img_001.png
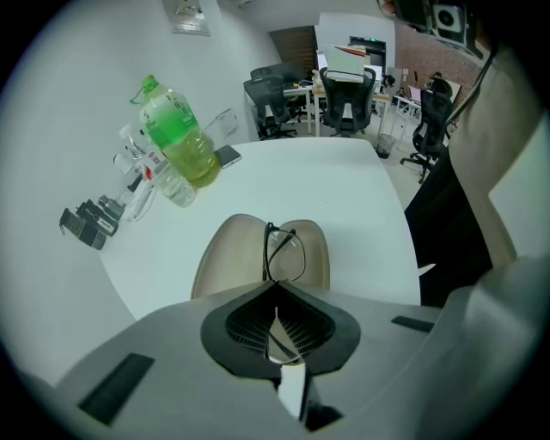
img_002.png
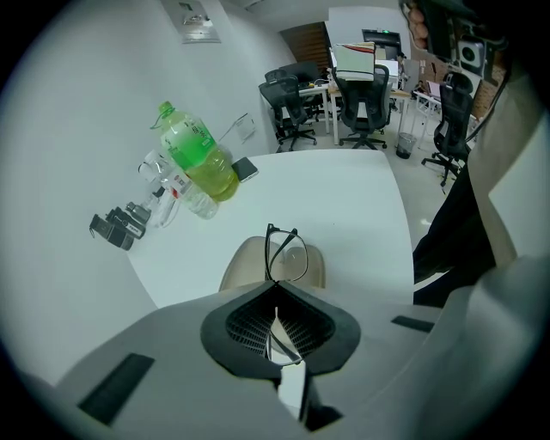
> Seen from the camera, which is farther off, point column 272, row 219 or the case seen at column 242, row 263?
point column 272, row 219
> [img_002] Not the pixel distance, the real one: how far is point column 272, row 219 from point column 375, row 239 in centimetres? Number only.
20.9
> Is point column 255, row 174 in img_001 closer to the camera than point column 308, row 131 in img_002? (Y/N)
Y
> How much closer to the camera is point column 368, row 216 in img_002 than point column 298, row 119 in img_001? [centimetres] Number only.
212.3
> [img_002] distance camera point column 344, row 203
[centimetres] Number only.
24.9
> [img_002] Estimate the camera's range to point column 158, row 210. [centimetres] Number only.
47.4
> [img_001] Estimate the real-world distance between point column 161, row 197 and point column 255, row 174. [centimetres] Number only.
34.7
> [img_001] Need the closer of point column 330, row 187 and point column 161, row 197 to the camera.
point column 330, row 187
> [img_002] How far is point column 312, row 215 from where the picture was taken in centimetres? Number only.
25.8
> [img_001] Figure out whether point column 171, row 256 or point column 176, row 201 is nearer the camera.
point column 171, row 256
